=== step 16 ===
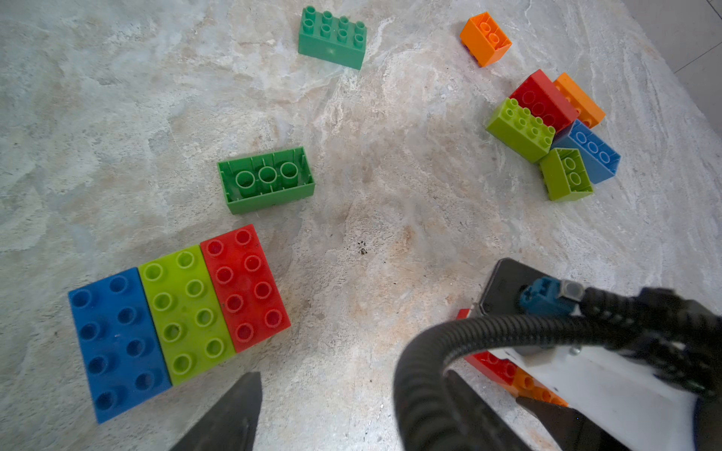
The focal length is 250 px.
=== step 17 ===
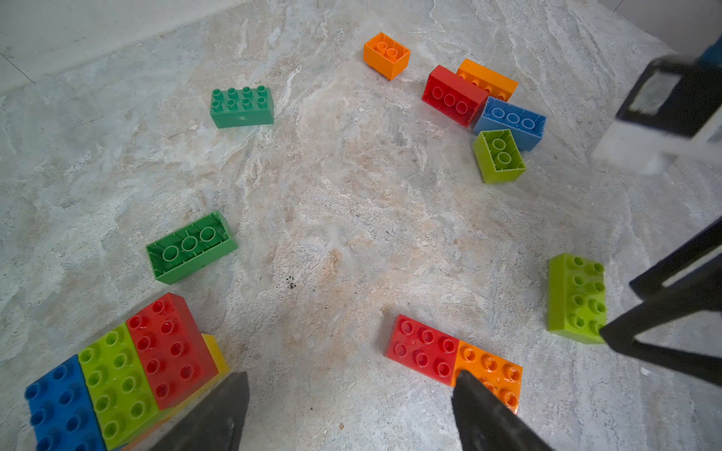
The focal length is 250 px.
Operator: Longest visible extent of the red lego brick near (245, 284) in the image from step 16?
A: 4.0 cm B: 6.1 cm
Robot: B
